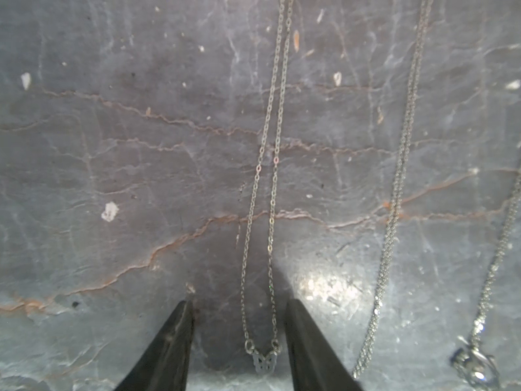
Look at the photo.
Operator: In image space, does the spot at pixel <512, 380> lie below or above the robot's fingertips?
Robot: Below
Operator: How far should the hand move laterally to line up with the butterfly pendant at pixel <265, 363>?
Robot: Right 1.4 cm
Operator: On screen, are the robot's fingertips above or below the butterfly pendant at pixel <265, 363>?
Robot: Above
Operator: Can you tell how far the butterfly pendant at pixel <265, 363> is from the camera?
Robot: 9.9 cm
